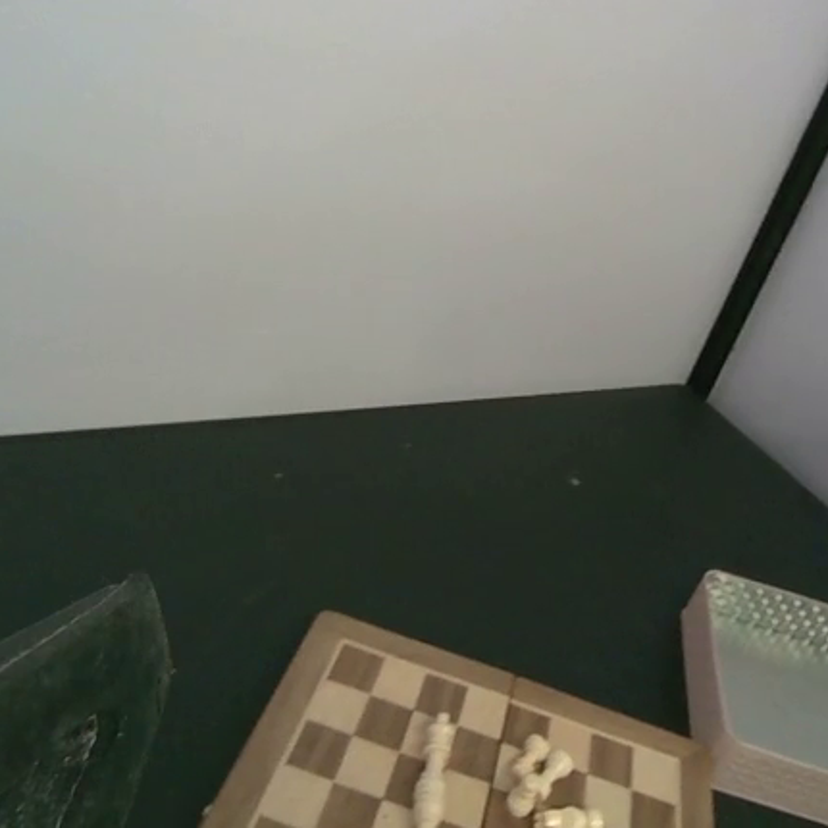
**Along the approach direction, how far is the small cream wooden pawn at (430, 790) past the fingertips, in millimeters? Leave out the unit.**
211

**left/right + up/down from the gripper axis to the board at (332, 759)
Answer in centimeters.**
left by 11, down by 32

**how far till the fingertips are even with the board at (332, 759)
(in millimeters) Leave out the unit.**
224

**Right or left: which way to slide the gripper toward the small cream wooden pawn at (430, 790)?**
left

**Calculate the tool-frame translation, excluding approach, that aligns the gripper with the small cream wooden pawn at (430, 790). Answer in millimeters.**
left by 48, down by 330

